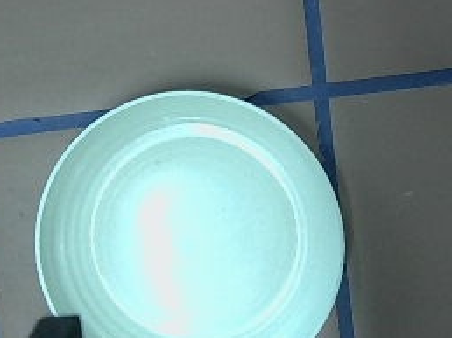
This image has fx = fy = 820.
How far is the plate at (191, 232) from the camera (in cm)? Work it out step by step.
Physical span ≈ 19.4 cm
Edge pixels: (35, 244), (344, 244)
Span in pixels = 344 − 35 = 309 px
Distance from the camera = focal length × physical span ÷ span in pixels = 820 × 19.4 ÷ 309 = 51.5 cm
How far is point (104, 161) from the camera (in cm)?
52.5
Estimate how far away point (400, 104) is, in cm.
53.0
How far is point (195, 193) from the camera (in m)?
0.531
